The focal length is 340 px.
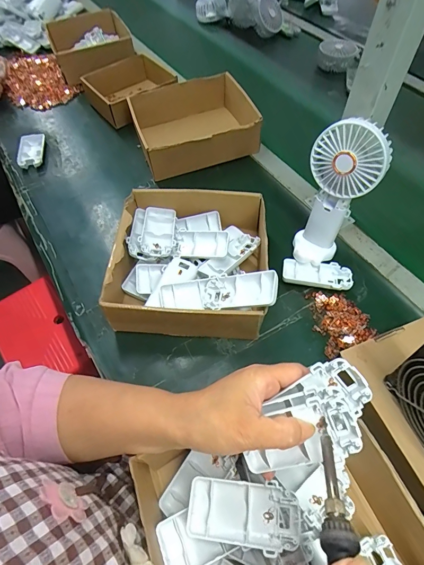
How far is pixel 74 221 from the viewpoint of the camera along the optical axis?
56.7 centimetres

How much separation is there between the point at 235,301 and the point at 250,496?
0.648 ft

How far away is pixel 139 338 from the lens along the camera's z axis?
44.9 cm

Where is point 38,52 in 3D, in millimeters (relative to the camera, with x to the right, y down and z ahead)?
(-449, -596, 869)

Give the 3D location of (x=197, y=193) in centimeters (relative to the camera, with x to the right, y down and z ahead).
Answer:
(-2.1, -12.9, 49.0)

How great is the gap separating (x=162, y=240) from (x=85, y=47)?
0.66 m

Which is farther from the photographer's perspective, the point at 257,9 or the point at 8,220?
the point at 8,220

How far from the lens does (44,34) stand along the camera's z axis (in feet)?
2.93

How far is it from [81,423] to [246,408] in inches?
6.00

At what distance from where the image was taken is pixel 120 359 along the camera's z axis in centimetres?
44.5

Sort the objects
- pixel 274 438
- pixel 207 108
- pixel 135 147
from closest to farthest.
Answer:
pixel 274 438
pixel 135 147
pixel 207 108

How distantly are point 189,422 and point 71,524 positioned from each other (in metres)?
0.10

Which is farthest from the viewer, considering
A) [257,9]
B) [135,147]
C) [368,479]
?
[257,9]

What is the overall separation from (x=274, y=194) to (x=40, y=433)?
0.48m

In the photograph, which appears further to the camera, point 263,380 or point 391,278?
point 391,278

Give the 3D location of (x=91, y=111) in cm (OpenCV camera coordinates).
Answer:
(-26.1, -37.1, 72.9)

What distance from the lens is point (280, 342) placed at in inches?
17.19

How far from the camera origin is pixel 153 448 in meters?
0.30

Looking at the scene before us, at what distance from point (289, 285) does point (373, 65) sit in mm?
269

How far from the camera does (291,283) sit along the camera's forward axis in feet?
1.54

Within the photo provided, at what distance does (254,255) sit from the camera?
1.636ft

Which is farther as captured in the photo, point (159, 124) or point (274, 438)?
point (159, 124)

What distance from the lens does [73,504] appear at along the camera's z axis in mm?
241
